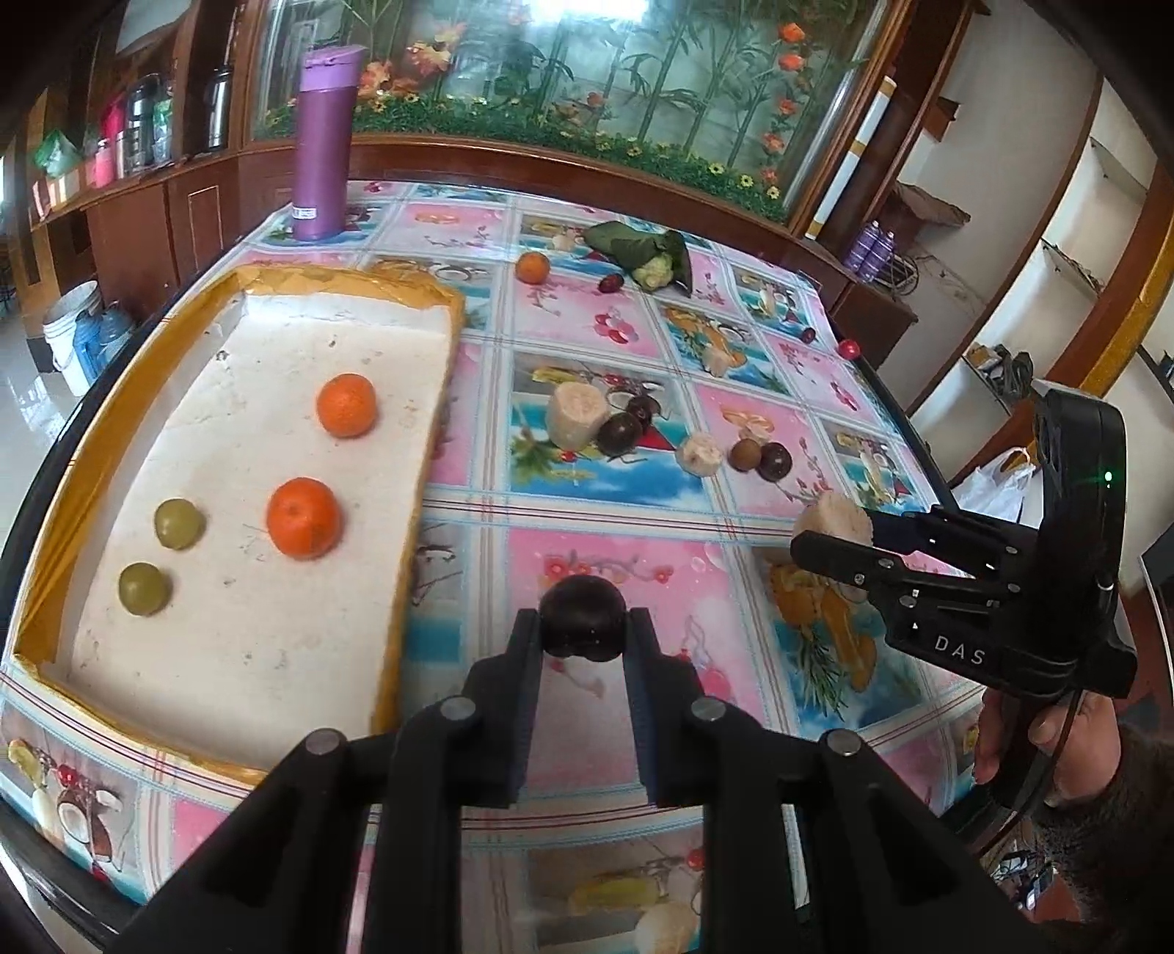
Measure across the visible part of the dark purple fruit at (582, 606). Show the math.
Actual span ≈ 2.3 cm
Edges: (579, 657), (584, 574)
Span in the image = sqrt((584 - 579)^2 + (657 - 574)^2) = 83 px
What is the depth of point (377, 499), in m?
0.206
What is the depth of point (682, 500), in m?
0.266
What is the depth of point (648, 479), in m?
0.268
